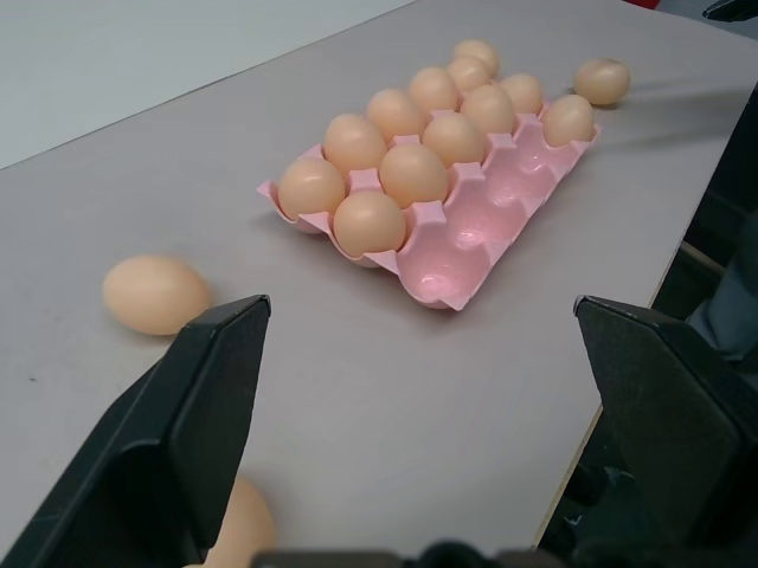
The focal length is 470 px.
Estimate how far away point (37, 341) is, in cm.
21.6
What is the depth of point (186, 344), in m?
0.07
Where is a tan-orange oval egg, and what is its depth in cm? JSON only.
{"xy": [154, 292], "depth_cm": 20.5}
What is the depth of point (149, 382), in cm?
6.6
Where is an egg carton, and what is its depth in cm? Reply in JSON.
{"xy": [462, 236], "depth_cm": 27.4}
